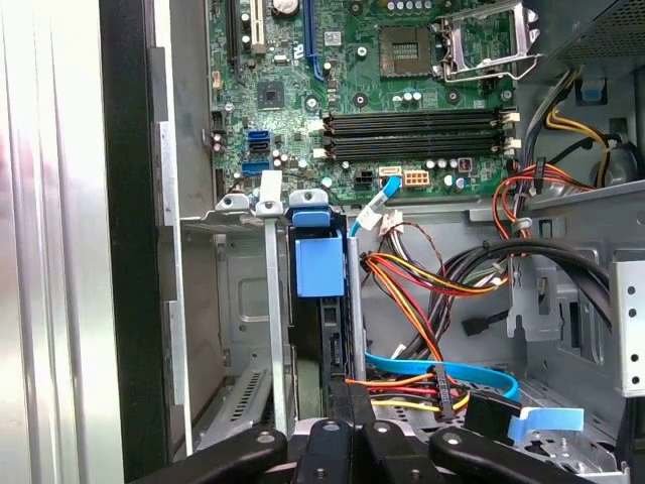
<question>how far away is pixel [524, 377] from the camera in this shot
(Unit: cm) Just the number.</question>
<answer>33.0</answer>
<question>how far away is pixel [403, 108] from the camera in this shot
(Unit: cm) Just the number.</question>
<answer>32.8</answer>
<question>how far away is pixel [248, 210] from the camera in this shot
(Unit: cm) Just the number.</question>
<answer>18.5</answer>
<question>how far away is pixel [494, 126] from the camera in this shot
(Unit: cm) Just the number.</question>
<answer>32.2</answer>
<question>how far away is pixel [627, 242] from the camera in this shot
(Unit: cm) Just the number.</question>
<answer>21.7</answer>
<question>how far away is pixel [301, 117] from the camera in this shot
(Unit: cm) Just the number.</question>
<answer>32.7</answer>
